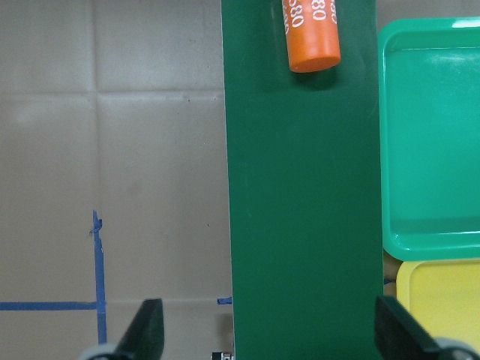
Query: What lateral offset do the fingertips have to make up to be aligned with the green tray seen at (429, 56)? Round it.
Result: 8 in to the right
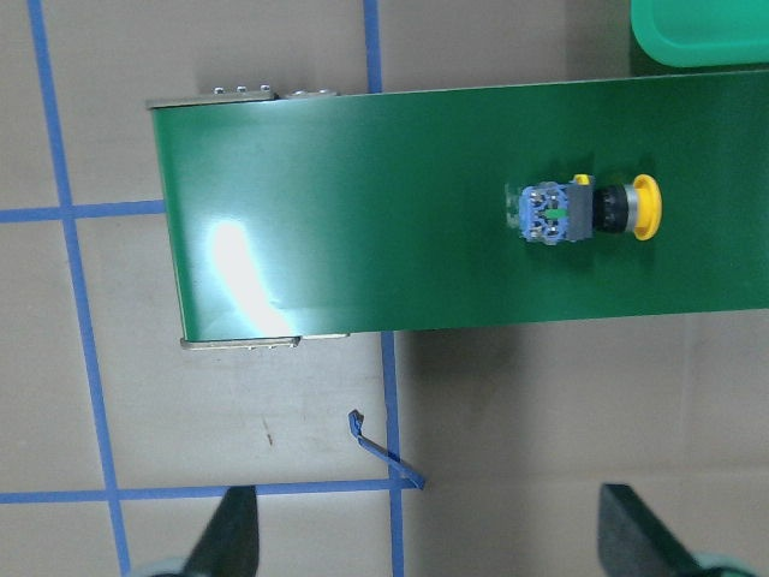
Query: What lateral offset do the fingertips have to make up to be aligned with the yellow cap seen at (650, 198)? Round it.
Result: 5 in to the right
